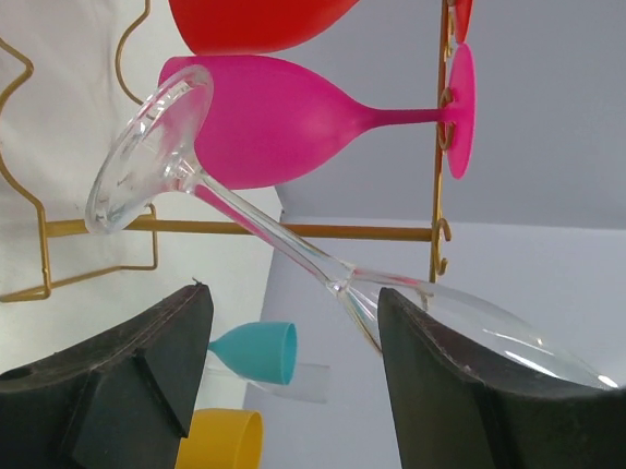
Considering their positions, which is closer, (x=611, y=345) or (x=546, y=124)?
(x=546, y=124)

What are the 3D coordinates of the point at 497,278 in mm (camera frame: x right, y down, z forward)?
(436, 105, 1006)

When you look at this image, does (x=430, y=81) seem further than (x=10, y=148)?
Yes

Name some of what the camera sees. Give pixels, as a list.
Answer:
- pink glass (280, 117)

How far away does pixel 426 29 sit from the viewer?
2.153 feet

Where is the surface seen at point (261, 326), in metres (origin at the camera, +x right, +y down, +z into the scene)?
(-0.069, 0.123, 0.564)

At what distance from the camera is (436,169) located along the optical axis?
0.879 feet

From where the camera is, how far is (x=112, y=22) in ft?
1.453

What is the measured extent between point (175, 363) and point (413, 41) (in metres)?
0.688

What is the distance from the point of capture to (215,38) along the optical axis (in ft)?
0.828

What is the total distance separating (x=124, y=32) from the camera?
1.486 ft

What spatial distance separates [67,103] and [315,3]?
0.268 meters

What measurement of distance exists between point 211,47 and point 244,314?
2.168 feet

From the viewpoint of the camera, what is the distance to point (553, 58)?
66.5cm

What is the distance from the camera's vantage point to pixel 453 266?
1034 mm

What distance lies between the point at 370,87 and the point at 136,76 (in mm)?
421

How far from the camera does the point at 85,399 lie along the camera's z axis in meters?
0.066

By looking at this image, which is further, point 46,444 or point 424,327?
point 424,327
